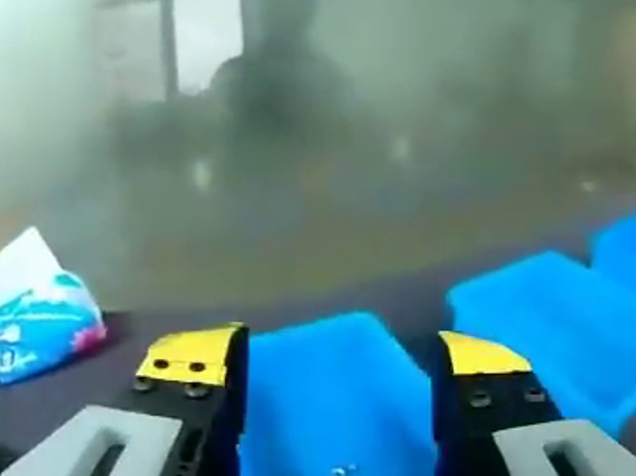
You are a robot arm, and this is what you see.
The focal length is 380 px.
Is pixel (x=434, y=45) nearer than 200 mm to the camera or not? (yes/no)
No.
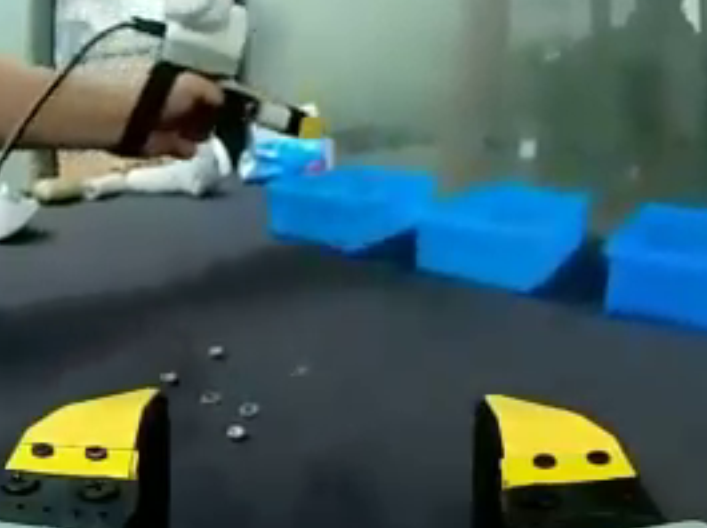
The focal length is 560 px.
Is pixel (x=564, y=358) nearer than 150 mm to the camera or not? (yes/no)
No.
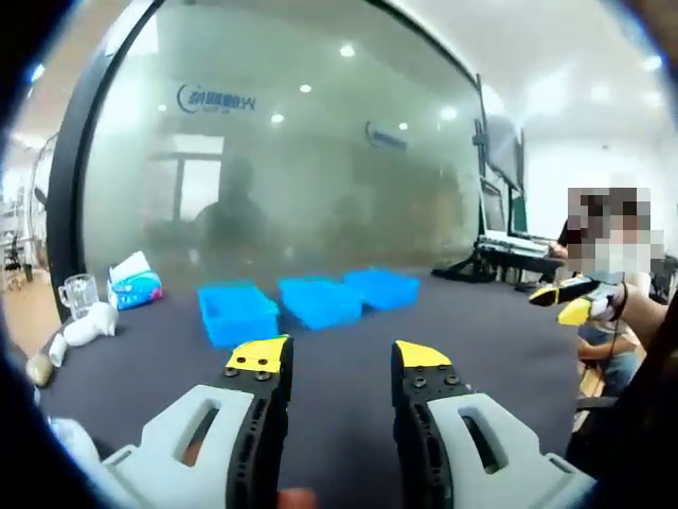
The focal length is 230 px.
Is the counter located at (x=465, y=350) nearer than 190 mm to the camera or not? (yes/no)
No.
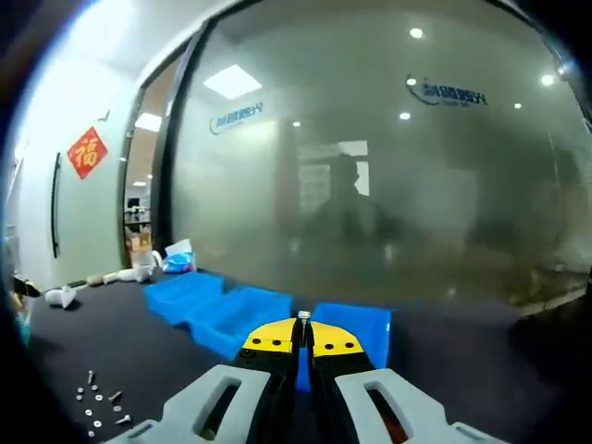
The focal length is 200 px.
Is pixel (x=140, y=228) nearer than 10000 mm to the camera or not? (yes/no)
Yes.
